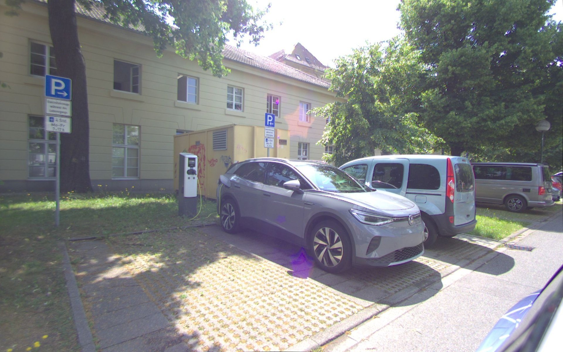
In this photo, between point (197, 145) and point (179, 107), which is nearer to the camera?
point (197, 145)

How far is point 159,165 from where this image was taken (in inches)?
638

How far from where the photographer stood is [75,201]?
9.05 m

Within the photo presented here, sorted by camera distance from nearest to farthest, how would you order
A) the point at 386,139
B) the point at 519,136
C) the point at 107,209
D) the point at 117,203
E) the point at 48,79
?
the point at 48,79 → the point at 107,209 → the point at 117,203 → the point at 386,139 → the point at 519,136

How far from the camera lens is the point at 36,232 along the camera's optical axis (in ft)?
17.2

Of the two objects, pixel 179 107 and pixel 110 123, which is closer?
pixel 110 123

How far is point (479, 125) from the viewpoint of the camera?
14038 millimetres

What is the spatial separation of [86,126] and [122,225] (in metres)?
7.75

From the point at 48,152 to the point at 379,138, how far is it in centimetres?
1430

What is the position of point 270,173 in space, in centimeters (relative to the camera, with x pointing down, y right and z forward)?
(1, -14, 559)

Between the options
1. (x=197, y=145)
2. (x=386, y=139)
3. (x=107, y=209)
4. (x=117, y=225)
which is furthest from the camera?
(x=197, y=145)

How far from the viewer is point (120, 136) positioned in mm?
15381

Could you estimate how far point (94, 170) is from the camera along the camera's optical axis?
1419cm

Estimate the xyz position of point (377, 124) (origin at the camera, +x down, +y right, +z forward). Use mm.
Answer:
(-1678, 3646, 10608)

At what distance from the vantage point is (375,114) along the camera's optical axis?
35.9 ft

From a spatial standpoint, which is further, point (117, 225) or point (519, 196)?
point (519, 196)

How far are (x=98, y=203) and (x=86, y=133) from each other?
4566 millimetres

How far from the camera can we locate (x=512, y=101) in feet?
43.0

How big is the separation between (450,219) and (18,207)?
10.4m

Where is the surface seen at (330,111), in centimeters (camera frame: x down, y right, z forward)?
(-229, 205, 1135)

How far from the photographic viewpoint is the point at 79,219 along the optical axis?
6476 mm

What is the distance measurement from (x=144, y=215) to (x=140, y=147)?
933 cm

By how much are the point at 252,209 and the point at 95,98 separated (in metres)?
12.6
